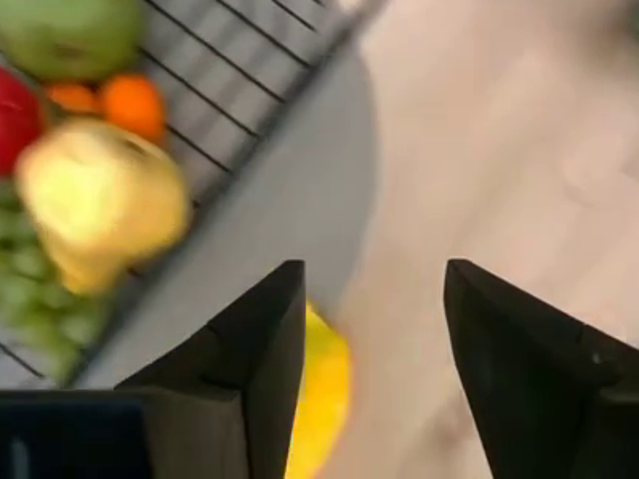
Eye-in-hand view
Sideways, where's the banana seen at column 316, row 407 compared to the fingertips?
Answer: 0.015 metres to the left
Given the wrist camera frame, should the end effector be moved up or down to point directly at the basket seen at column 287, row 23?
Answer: up
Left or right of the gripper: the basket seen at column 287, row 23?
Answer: left
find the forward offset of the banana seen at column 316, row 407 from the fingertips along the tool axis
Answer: 0.143 metres
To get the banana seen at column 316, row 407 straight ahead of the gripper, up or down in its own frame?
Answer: down
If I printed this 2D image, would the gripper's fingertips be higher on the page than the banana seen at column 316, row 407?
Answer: yes
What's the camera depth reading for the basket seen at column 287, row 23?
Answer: 0.342 metres
